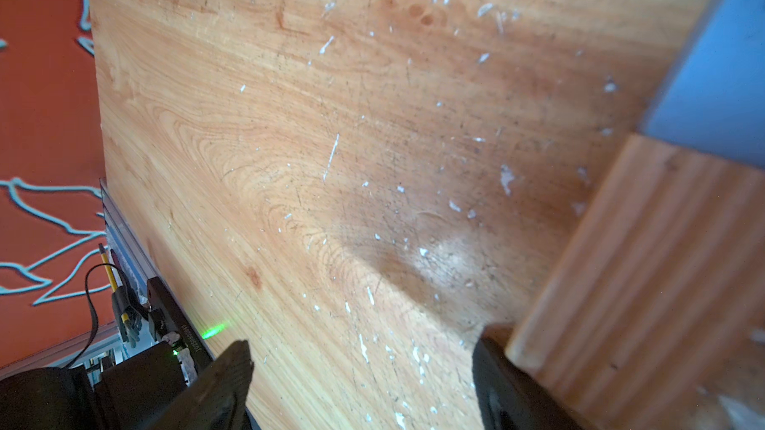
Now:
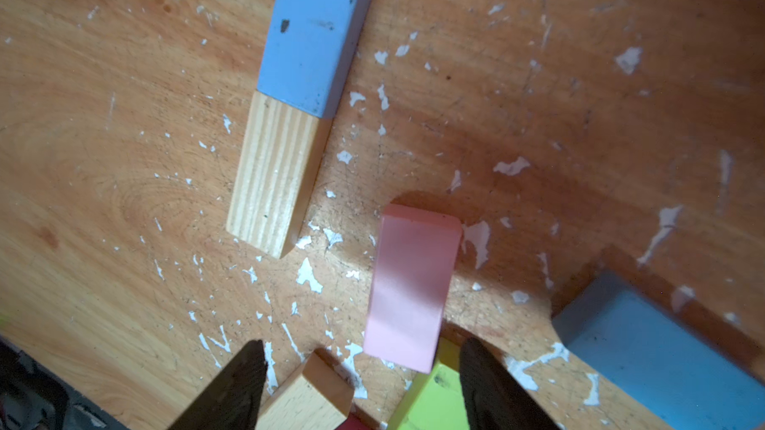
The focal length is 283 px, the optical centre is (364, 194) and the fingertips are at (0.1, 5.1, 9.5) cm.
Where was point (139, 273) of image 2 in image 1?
[338, 343]
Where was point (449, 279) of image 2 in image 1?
out of view
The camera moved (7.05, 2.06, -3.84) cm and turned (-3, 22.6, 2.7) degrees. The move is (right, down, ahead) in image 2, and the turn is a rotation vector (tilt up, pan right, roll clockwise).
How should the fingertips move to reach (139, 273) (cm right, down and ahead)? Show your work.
Match in image 1: (338, 343)
Lens distortion: small
Without the rotation = (338, 343) rotated by (3, -22.6, -2.7) degrees = (225, 345)
Parallax in x = 225 - 139 = 86 px
Pixels from centre = 225 - 364 = -139 px
Depth = (focal length * move right - pixels from centre * move ahead) / parallax = (283 * 7.05 - (-139) * (-3.84)) / 86 = (1995.15 - 533.76) / 86 = 1461.39 / 86 = 17.0 cm
Right of the camera: about -13.5 cm
Down from the camera: about 4.5 cm
Offset = (right, down, depth) - fingertips = (-13.5, 4.5, 17.0) - (0.1, 5.1, 9.5) = (-13.6, -0.6, 7.5) cm
Between the fingers? no
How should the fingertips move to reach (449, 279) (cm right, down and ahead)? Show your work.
Match in image 1: out of view, so can't triangulate
Estimated depth: about 10.5 cm
Right of the camera: about 3.1 cm
Down from the camera: about 2.9 cm
Offset = (right, down, depth) - fingertips = (3.1, 2.9, 10.5) - (0.1, 5.1, 9.5) = (3.0, -2.2, 1.0) cm
Between the fingers? no
